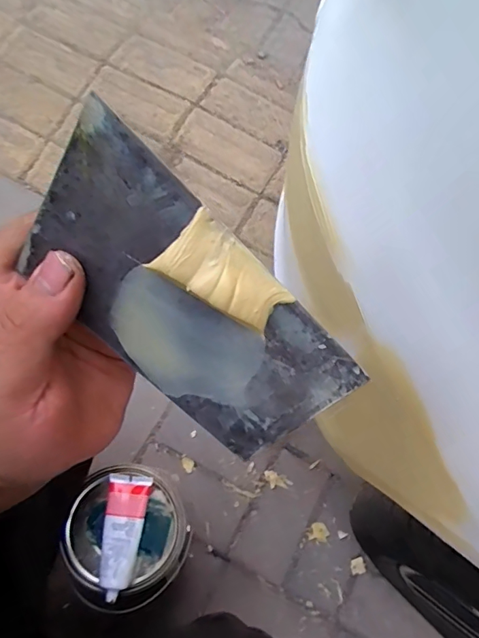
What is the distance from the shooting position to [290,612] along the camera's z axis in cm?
69.2

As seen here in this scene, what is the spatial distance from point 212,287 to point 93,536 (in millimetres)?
525

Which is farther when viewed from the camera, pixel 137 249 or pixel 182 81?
pixel 182 81

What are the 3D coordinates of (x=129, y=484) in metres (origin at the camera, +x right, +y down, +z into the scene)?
(-0.138, 0.208, 0.586)

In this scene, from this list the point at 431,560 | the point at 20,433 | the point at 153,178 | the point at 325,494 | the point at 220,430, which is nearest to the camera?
the point at 153,178

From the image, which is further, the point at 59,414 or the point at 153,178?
the point at 59,414

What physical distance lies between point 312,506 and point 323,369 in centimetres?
63.5

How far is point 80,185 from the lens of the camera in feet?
0.578

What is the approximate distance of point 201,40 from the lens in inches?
41.10

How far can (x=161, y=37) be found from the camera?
3.380 feet

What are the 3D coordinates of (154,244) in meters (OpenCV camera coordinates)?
(-0.031, -0.027, 0.179)

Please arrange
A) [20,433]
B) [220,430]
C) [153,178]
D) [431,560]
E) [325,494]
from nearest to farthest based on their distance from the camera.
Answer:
[153,178], [20,433], [220,430], [431,560], [325,494]

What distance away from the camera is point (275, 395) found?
201 mm

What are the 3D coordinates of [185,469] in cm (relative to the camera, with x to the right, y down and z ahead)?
(-8.9, 24.8, 76.3)

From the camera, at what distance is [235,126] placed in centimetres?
94.6

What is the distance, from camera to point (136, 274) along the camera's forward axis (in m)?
0.188

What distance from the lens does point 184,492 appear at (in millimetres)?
744

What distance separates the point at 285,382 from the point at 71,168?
4.41 inches

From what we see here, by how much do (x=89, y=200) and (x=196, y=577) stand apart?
0.691 meters

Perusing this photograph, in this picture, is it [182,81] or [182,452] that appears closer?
[182,452]

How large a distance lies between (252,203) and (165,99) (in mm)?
261

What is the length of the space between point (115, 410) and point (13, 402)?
0.232 feet

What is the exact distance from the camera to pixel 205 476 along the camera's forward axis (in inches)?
29.90
